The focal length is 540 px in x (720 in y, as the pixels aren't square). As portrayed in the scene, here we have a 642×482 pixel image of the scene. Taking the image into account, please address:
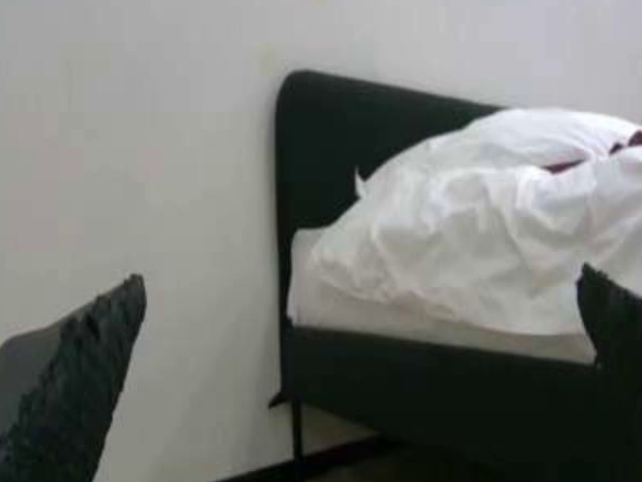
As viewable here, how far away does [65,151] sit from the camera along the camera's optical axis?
107.8 centimetres

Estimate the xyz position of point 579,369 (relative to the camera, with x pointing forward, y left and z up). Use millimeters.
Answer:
(674, -332, -125)

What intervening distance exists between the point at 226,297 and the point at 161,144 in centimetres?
30.0

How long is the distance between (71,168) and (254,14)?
512 mm

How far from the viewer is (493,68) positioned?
1.757 meters

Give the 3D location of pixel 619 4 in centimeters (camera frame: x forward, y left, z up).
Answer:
(218.4, -120.0, 70.7)

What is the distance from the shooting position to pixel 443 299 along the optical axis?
32.66 inches

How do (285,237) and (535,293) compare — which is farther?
(285,237)

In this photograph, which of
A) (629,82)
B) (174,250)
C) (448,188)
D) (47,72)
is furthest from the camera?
(629,82)

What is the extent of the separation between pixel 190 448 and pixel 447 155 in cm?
74.8

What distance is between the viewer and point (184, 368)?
1.197m

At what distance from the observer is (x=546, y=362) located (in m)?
0.712

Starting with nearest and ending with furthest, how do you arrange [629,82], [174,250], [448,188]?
[448,188], [174,250], [629,82]

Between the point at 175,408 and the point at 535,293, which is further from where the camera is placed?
the point at 175,408

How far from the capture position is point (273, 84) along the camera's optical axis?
1.348 meters

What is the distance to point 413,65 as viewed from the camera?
1.576 metres

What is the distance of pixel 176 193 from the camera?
3.964 ft

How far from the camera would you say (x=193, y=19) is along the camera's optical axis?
123.7 centimetres

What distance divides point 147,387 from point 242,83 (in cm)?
57.5

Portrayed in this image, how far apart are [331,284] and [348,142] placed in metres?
0.405

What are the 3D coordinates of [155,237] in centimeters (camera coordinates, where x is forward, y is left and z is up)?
(117.7, 36.4, 0.5)

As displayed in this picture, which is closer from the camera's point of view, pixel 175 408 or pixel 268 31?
pixel 175 408

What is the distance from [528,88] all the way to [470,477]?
42.00 inches
